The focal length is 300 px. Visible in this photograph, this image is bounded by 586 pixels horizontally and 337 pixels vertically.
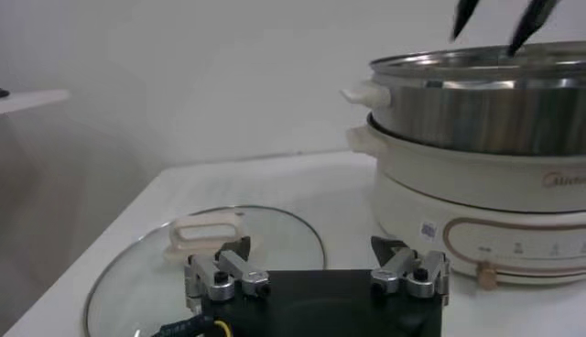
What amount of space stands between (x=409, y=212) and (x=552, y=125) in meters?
0.150

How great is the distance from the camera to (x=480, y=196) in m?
0.278

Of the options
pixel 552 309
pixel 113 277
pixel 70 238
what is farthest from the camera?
pixel 70 238

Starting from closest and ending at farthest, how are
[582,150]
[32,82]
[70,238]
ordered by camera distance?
[582,150] → [32,82] → [70,238]

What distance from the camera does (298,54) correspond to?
64.7cm

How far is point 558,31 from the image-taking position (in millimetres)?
637

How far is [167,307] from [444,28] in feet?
2.332

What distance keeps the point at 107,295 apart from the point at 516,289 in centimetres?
45.0

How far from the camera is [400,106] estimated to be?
12.22 inches

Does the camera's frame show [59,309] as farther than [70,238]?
No

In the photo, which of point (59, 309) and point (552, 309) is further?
point (59, 309)

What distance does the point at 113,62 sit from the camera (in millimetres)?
649

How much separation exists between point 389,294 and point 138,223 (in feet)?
1.553

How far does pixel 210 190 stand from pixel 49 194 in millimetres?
490

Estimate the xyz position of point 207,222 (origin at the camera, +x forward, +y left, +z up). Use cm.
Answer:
(36.3, 10.3, -5.9)

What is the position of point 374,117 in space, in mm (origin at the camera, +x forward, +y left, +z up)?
(383, -103, 71)

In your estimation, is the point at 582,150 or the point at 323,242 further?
the point at 323,242

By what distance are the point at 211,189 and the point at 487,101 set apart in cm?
49.1

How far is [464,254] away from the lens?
0.301m

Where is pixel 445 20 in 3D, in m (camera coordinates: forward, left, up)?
(0.626, -0.318, 0.319)

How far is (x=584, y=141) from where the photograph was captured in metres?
0.238

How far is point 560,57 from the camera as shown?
0.405 meters

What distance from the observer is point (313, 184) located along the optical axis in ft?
1.897
